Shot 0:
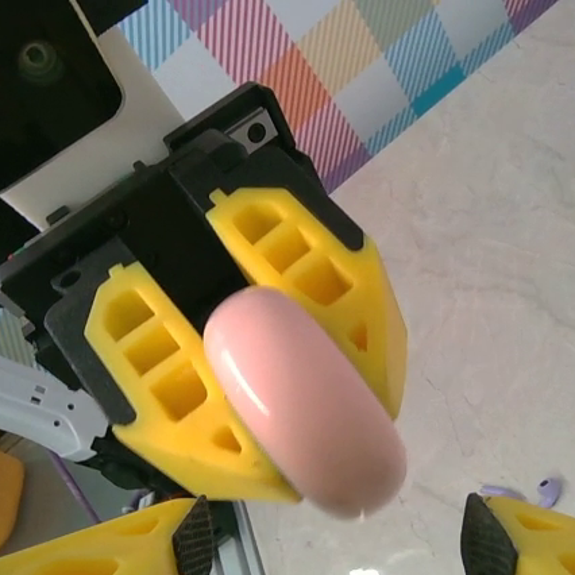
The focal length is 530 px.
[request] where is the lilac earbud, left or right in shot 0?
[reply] right
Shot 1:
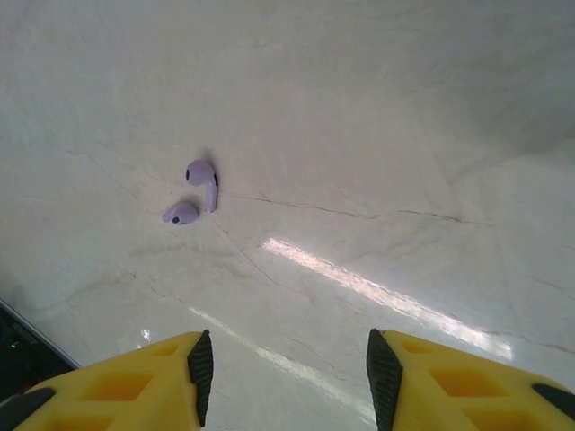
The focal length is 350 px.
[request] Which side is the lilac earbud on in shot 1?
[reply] left
